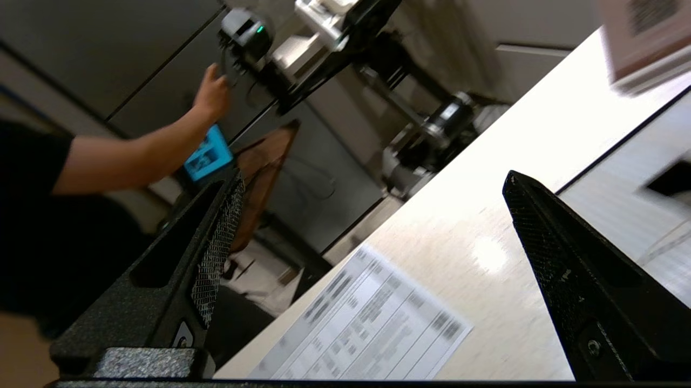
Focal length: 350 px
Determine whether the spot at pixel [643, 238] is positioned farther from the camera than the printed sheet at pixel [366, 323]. No.
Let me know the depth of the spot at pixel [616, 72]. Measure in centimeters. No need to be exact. 41 centimeters.
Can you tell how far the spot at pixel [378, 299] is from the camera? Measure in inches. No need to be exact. 17 inches.
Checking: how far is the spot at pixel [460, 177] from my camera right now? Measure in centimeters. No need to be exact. 49 centimeters.
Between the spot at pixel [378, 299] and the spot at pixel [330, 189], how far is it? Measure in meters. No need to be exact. 1.43 meters.
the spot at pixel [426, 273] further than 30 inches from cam No.
